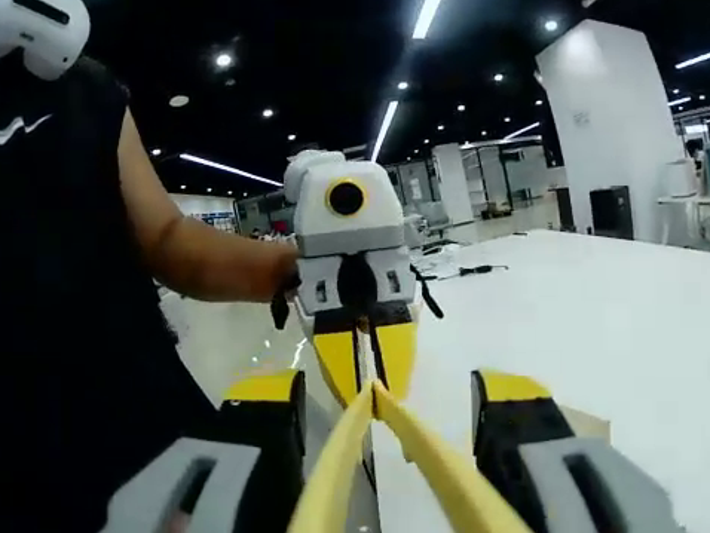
1. If I'm looking through this camera, how far away is the surface at <568, 198>? (in m) Roughly is fine.
3.0
2. Tell me the distance from the viewpoint to the surface at <223, 43>. (in m) Roughly is fine.
2.1
3. The surface at <545, 74> vs the surface at <578, 49>: how much deeper into the scene is the first? (in m) Roughly is fine.
0.6
4. What's the depth of the surface at <477, 34> in this frame? (in m) Roughly is fine.
2.4
5. Find the distance between the surface at <596, 165> and the surface at <223, 43>. (in m) Roughly is fine.
3.8
6. What distance separates the surface at <596, 165> from the camera? (in m) Roughly is fine.
2.3
